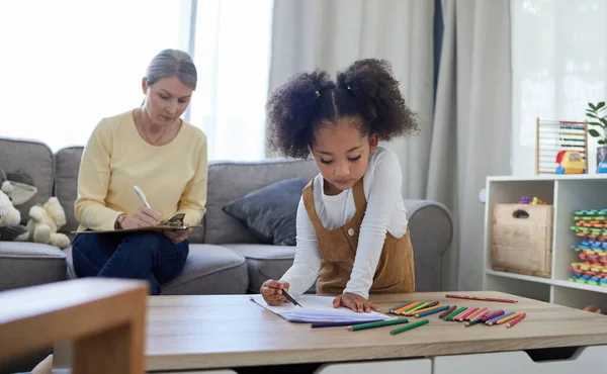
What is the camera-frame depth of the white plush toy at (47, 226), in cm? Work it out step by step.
Edge pixels: (52, 196), (52, 245)
Physical size across the line of sight: about 17.9 cm
Size in the image = 245 - 196 = 49 px
Focal length: about 620 px
Depth = focal length * physical size / size in the image = 620 * 17.9 / 49 = 226.5 cm
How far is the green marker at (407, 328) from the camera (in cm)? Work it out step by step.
Edge pixels: (389, 333), (429, 320)
Physical size across the line of sight: about 7.3 cm
Size in the image = sqrt((429 - 389)^2 + (333 - 320)^2) = 42 px
Depth = focal length * physical size / size in the image = 620 * 7.3 / 42 = 107.8 cm
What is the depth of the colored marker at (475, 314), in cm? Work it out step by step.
Edge pixels: (465, 320), (487, 308)
Physical size across the line of sight: about 5.0 cm
Size in the image = sqrt((487 - 465)^2 + (320 - 308)^2) = 25 px
Depth = focal length * physical size / size in the image = 620 * 5.0 / 25 = 124.0 cm
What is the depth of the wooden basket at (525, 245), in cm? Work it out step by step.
Edge pixels: (521, 203), (521, 274)
Physical size across the line of sight: about 29.5 cm
Size in the image = 274 - 203 = 71 px
Depth = focal length * physical size / size in the image = 620 * 29.5 / 71 = 257.6 cm
